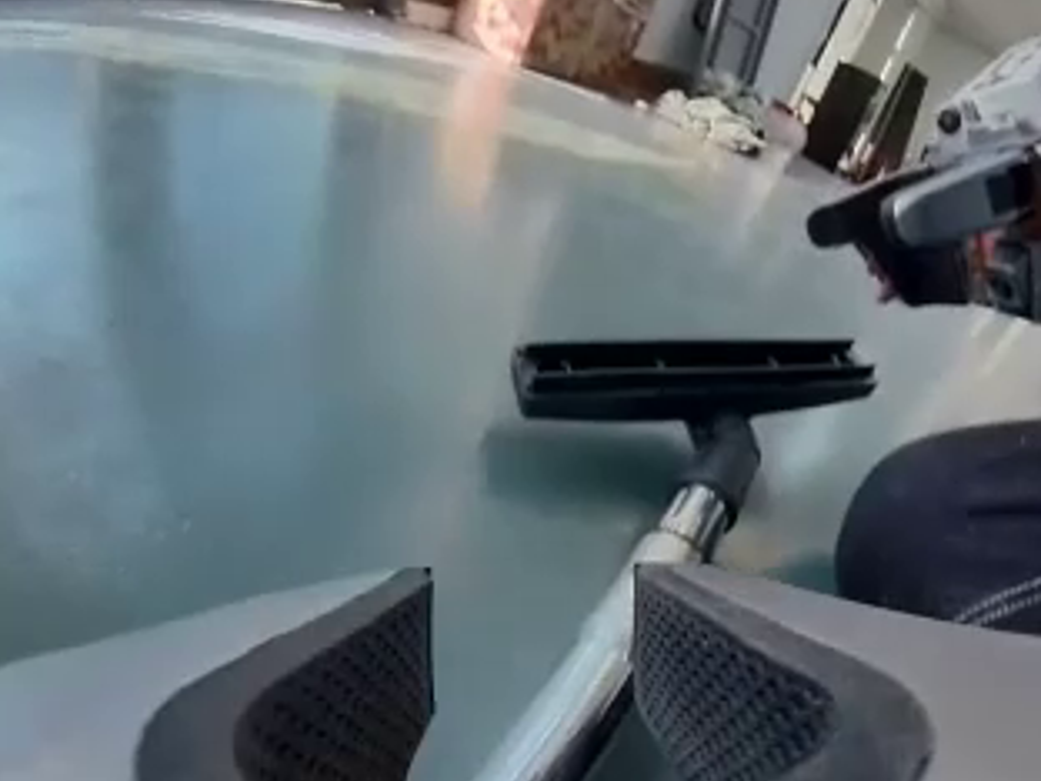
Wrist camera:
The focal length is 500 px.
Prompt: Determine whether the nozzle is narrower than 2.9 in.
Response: yes

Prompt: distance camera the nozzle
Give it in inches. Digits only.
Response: 11.4

